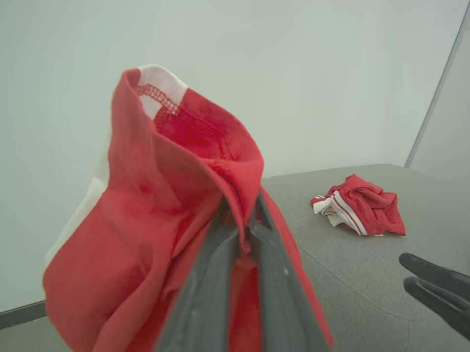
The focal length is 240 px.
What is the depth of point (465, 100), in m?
1.03
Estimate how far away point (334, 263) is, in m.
0.45
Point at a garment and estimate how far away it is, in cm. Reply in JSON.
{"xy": [360, 207], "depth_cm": 47.3}
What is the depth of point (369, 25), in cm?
82.1
